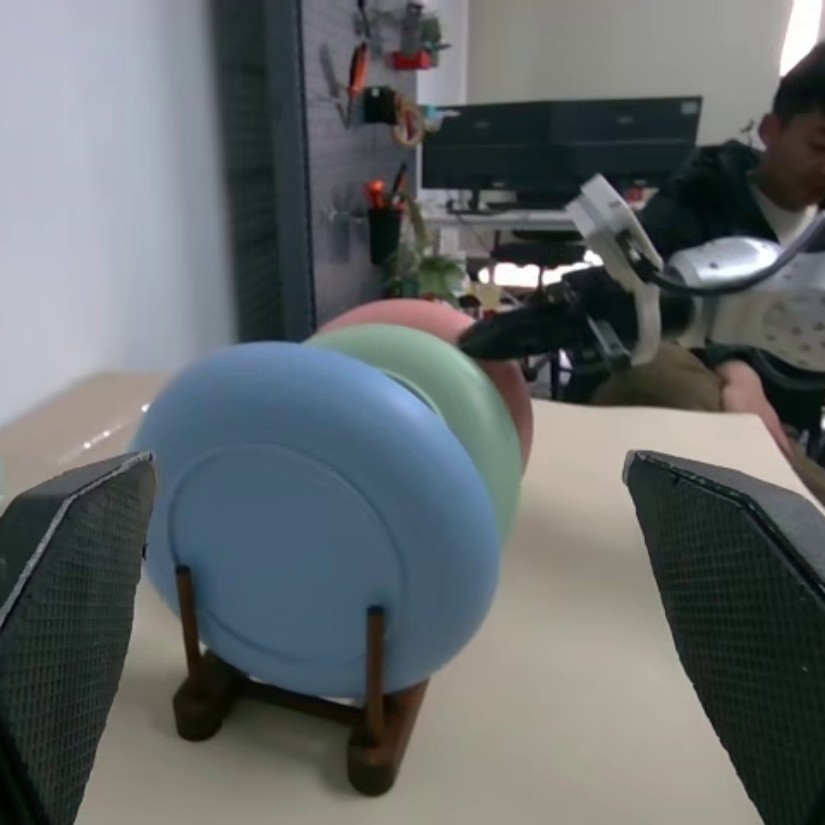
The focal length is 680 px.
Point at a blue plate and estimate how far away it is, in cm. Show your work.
Location: (318, 497)
Edge pixels: (174, 383), (450, 659)
Size in pixels = √((450 − 174)² + (659 − 383)²) = 390 px
Physical size ≈ 16.5 cm
Distance = focal length × physical size ÷ size in pixels = 680 × 16.5 ÷ 390 = 28.8 cm
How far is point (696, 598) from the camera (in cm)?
8.4
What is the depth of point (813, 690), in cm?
6.3
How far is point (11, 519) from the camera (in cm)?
7.3
